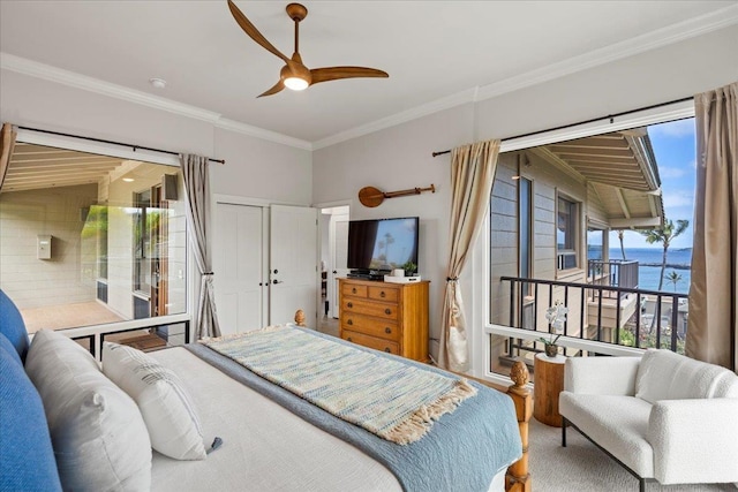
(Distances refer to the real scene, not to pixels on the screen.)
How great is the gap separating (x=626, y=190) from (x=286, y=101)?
349cm

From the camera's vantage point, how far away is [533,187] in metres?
4.02

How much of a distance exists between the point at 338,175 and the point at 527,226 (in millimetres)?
2592

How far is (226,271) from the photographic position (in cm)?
456

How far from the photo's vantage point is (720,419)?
1.80 m

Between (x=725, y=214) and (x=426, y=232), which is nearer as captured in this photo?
(x=725, y=214)

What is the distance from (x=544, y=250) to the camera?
13.4 ft

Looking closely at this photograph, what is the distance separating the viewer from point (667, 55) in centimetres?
264

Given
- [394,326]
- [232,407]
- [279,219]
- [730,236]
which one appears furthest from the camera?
[279,219]

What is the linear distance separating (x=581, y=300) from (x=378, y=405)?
2.84 meters

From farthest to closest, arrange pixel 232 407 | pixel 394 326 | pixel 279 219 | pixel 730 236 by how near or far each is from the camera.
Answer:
pixel 279 219, pixel 394 326, pixel 730 236, pixel 232 407

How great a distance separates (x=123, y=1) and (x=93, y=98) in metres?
1.60

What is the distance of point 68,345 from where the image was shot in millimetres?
1465

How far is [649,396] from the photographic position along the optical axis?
7.29 feet

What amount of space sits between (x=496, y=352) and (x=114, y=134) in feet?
14.7

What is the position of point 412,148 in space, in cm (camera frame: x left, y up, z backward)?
(-51, 116, -422)

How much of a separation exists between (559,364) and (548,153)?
7.19ft

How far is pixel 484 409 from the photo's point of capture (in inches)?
60.3

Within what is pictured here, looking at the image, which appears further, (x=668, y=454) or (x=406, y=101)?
(x=406, y=101)

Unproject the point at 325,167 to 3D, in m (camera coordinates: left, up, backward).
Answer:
(0.64, 1.17, -5.31)

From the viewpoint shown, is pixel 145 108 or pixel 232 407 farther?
pixel 145 108

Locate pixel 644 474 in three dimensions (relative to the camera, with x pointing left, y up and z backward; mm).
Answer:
(-1370, -1138, -1780)

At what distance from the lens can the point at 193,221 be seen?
13.4 ft
